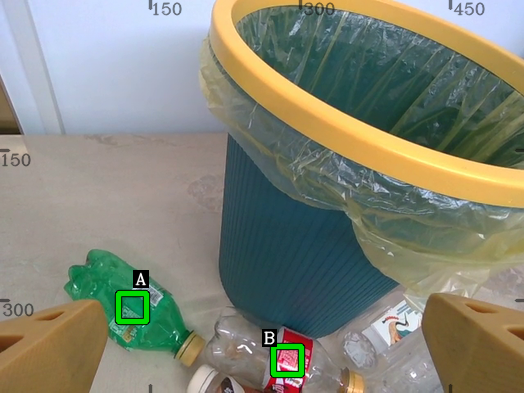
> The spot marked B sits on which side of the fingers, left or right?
Right.
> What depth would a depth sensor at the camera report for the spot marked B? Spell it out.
Thirty centimetres.
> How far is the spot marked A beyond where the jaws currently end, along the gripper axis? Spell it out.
Seventeen centimetres.
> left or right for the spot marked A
Left.
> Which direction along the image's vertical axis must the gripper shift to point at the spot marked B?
Down.
